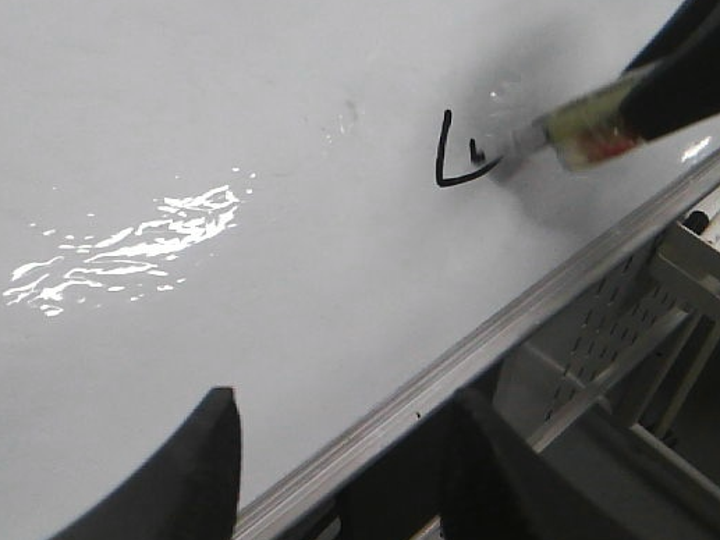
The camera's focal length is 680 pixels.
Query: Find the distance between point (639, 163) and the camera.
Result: 0.400 metres.
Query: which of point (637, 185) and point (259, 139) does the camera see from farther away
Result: Point (637, 185).
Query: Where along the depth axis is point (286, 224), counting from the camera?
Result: 0.286 metres.
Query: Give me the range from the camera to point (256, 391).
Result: 0.282 metres.
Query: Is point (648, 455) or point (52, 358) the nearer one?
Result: Point (52, 358).
